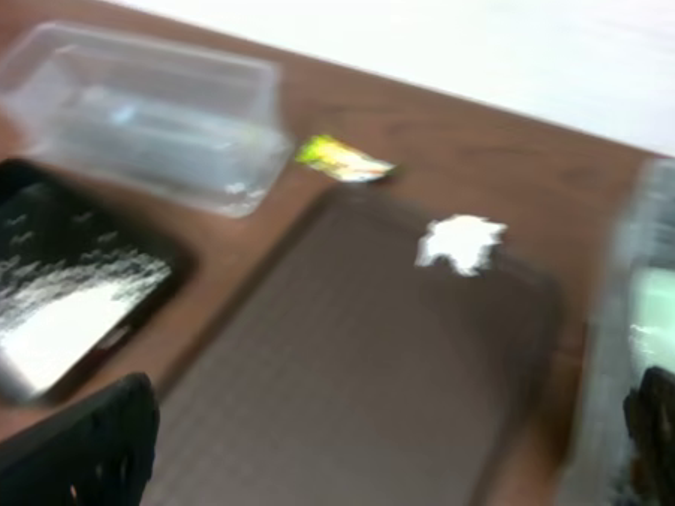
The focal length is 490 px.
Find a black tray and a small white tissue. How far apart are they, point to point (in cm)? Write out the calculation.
Black tray: pixel (42, 274), depth ≈ 50.7 cm
Small white tissue: pixel (461, 237), depth ≈ 51.4 cm
Difference in the image plane ≈ 44.3 cm
Depth difference = 51.4 - 50.7 = 0.7 cm
Distance = sqrt(difference in the image plane^2 + depth difference^2) = sqrt(44.3^2 + 0.7^2) = 44.3 cm
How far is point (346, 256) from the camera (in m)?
0.54
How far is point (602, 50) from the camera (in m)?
0.57
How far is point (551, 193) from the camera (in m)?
0.60
